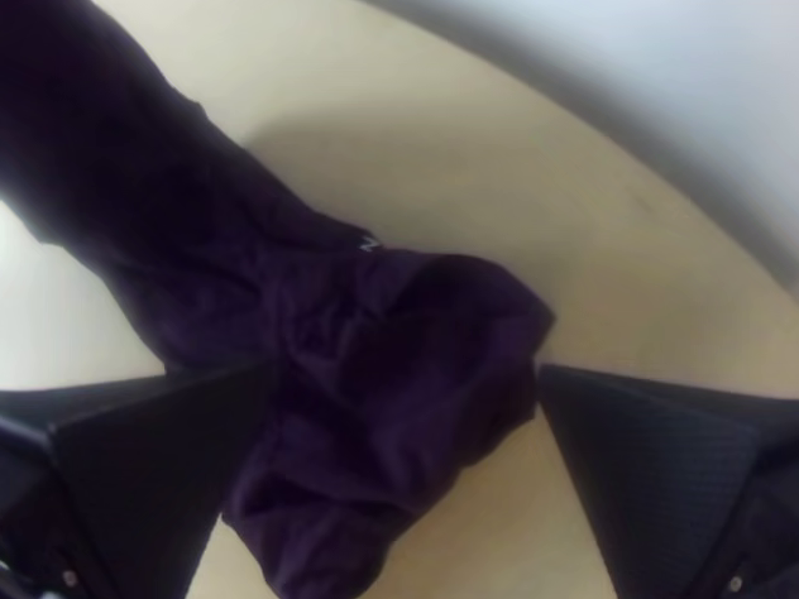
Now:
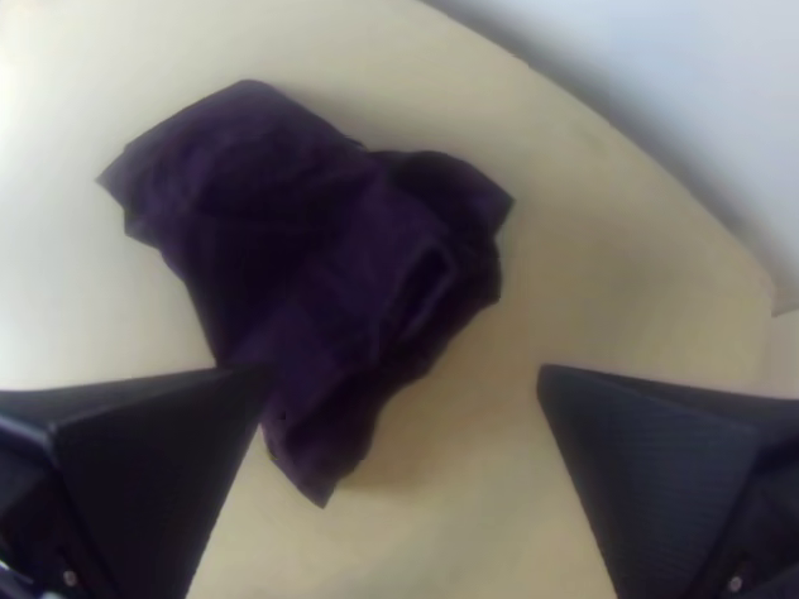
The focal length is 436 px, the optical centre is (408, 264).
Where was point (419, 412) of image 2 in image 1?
[434, 541]
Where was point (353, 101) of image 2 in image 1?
[363, 172]
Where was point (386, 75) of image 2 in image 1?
[402, 136]
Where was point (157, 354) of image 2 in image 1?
hidden
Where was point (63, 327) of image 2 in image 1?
hidden
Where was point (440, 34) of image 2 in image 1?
[467, 80]
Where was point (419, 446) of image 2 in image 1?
[433, 574]
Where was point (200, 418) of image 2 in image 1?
on the gripper
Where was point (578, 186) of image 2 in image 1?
[630, 268]
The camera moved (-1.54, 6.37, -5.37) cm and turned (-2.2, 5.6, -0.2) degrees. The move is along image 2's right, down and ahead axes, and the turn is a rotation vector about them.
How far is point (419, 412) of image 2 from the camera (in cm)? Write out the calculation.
Match in image 1: (434, 541)
Lens distortion: too large to triangulate
Depth by eye: about 30.3 cm
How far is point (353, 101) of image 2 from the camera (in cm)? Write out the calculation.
Match in image 1: (363, 172)
Lens distortion: too large to triangulate
Depth by eye: about 36.6 cm
